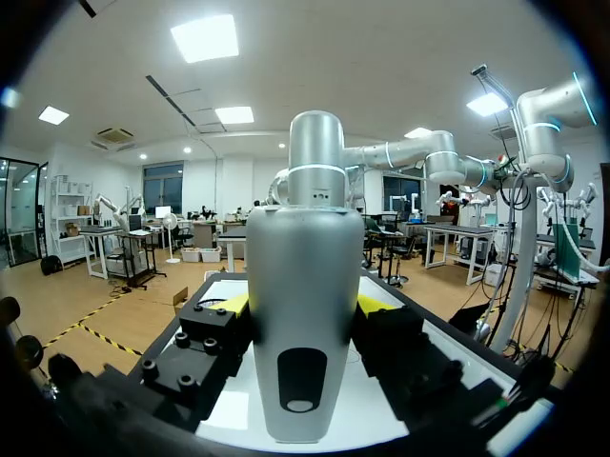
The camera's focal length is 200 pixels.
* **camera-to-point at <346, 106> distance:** 2.74 metres
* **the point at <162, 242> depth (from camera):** 4.36 metres
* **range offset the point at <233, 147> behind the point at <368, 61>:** 2.75 metres
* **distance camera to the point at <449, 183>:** 0.56 metres
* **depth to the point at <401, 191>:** 5.50 metres
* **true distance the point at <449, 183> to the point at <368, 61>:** 1.89 metres
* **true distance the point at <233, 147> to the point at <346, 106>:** 2.82 metres
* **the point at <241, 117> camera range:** 2.96 metres
